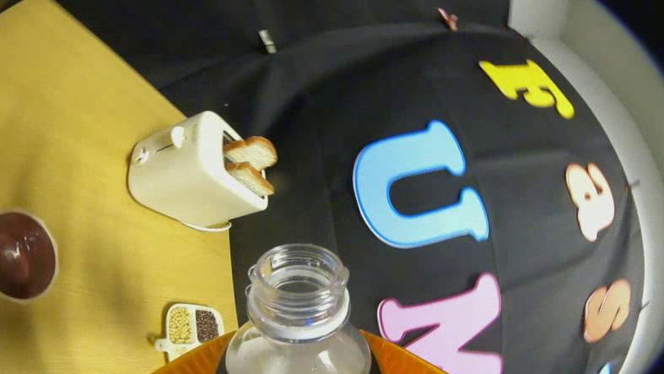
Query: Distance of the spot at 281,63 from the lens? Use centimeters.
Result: 93.2 cm.
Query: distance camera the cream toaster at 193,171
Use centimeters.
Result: 33.9 cm.
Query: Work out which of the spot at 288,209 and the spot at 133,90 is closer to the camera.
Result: The spot at 133,90.
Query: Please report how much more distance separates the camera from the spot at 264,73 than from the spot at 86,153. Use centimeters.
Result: 65.3 cm.
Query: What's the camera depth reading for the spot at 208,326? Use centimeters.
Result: 40.9 cm.
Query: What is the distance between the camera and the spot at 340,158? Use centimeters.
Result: 71.2 cm.
